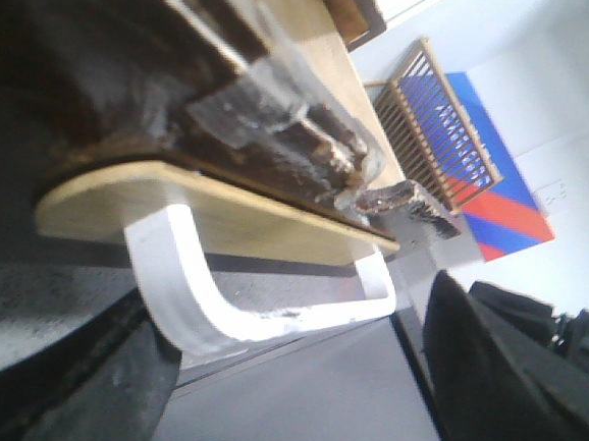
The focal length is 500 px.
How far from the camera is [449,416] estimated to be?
10.2 cm

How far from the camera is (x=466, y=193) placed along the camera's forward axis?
1300mm

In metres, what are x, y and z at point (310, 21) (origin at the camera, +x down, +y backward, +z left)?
(-0.152, -0.377, -0.012)

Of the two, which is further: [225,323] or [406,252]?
[406,252]

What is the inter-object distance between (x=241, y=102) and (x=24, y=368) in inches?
2.03

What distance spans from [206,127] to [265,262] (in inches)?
4.81

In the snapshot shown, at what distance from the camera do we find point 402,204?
0.18 m

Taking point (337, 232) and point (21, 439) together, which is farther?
point (337, 232)

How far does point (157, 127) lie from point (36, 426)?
0.148ft

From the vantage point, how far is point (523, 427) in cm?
7.6

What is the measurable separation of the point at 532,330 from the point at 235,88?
15.62 inches

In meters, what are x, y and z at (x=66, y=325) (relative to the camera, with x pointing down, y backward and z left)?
(0.056, -0.273, 0.121)

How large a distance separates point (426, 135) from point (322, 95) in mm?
1342

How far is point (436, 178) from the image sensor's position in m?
1.36

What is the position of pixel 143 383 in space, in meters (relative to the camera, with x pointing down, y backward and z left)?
(0.031, -0.098, 0.029)

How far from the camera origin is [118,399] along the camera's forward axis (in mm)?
88

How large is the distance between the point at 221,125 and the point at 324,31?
0.33 m

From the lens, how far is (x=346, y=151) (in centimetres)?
11.8

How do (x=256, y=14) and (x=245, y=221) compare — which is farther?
(x=245, y=221)

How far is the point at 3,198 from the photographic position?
0.292ft

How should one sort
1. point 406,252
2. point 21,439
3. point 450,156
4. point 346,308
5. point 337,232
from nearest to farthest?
point 21,439
point 337,232
point 346,308
point 406,252
point 450,156

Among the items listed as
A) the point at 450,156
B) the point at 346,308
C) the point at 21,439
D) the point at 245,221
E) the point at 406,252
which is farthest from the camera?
the point at 450,156

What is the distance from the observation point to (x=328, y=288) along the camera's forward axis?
68.6cm
